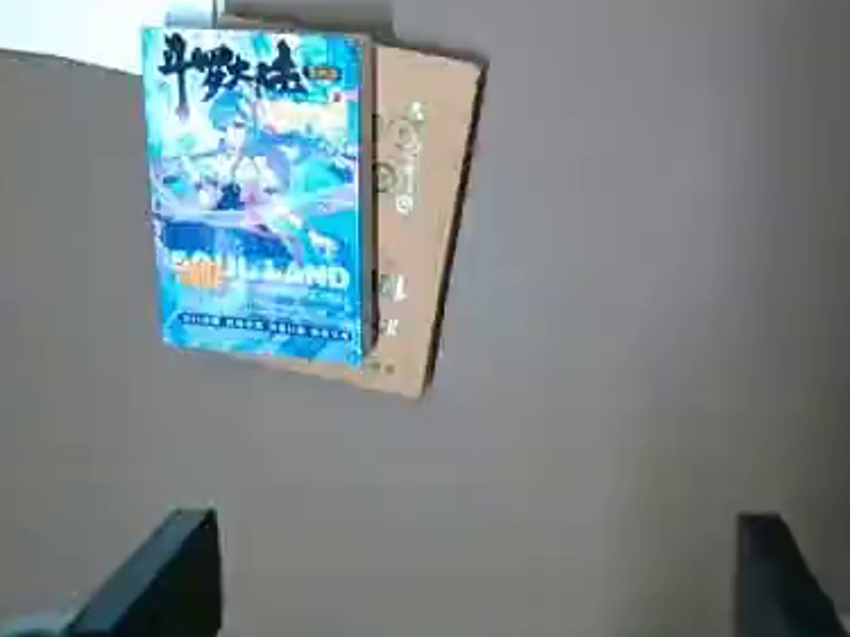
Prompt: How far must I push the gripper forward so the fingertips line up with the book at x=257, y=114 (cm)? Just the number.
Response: 39.8

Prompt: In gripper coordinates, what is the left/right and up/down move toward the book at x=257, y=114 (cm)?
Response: left 16.7, up 7.9

